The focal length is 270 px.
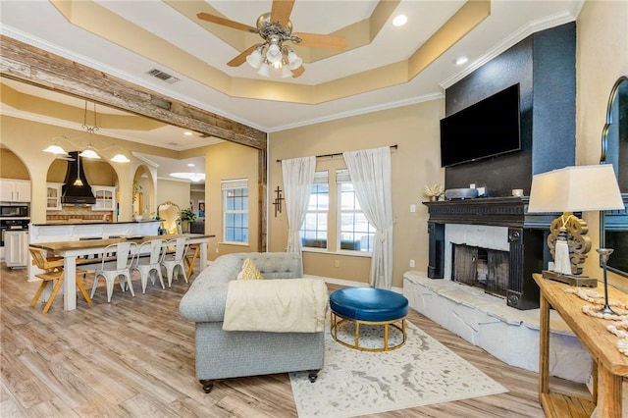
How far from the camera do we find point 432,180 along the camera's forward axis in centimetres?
410

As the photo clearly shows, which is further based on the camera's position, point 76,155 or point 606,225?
point 76,155

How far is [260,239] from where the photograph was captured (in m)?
5.74

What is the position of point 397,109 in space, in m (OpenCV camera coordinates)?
(1.36, -1.61, 4.39)

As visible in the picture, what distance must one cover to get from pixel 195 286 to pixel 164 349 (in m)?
1.05

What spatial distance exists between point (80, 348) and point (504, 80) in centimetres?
505

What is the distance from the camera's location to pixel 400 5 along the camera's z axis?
270cm

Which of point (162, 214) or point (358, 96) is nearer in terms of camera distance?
point (358, 96)

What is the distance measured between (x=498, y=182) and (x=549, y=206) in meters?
1.40

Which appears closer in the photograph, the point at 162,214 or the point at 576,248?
the point at 576,248

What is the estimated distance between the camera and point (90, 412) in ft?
5.84

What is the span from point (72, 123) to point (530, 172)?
8.14m

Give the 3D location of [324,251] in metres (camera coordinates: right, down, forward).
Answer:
(0.19, 0.80, 5.10)

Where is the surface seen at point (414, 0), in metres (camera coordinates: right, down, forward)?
(0.99, -2.05, 2.67)

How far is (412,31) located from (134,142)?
7.00 metres

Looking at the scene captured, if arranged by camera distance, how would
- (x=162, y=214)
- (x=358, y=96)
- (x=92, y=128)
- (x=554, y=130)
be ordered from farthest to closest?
(x=162, y=214) → (x=92, y=128) → (x=358, y=96) → (x=554, y=130)

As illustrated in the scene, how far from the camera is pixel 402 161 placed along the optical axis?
432 cm

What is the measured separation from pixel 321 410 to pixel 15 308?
14.2 ft

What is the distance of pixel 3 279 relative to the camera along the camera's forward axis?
5.12m

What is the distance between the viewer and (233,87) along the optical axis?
4191mm

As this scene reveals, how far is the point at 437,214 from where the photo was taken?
3709 millimetres

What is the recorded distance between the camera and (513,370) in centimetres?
229

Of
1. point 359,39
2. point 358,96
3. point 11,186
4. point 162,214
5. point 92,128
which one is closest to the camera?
point 359,39
